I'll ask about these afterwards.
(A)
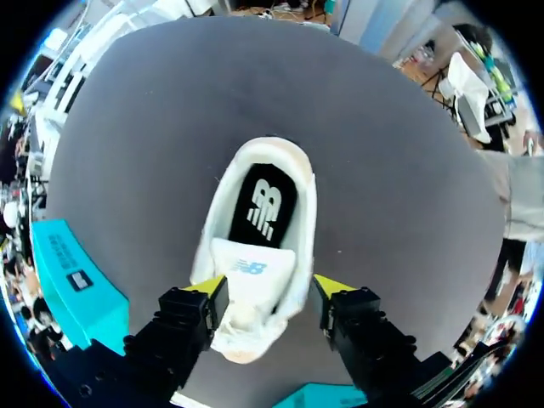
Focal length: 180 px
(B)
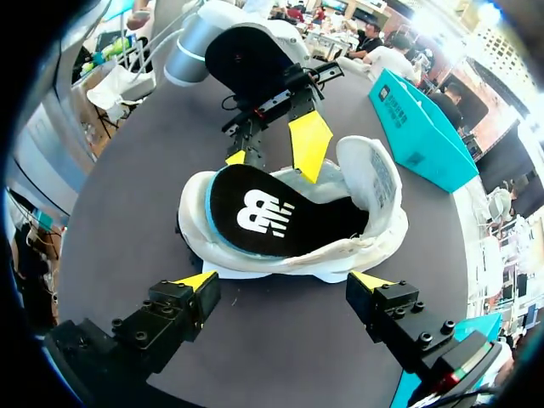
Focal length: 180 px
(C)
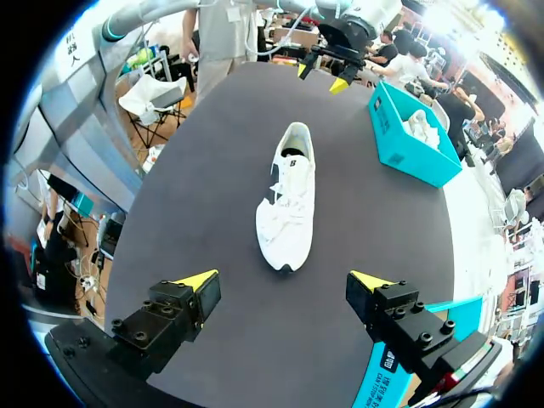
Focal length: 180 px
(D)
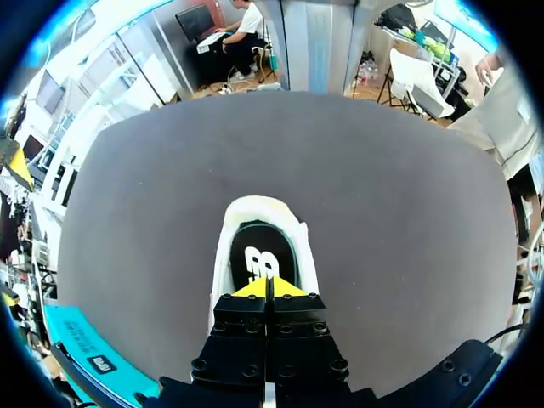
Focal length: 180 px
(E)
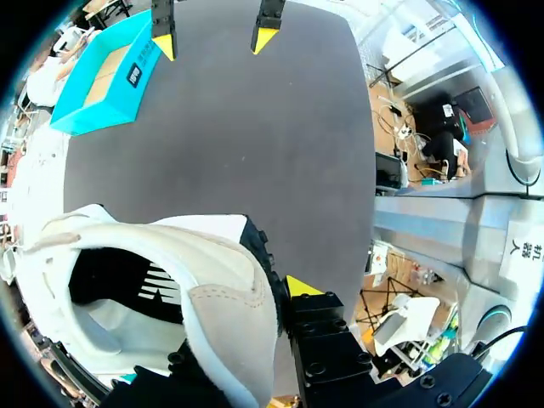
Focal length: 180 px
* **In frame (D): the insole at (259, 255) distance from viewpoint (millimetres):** 141
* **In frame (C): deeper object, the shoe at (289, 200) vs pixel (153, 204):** pixel (153, 204)
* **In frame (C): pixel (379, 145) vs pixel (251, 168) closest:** pixel (251, 168)
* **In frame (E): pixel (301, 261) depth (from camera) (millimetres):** 409
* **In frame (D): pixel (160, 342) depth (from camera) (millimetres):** 193
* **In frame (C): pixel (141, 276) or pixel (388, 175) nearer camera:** pixel (141, 276)
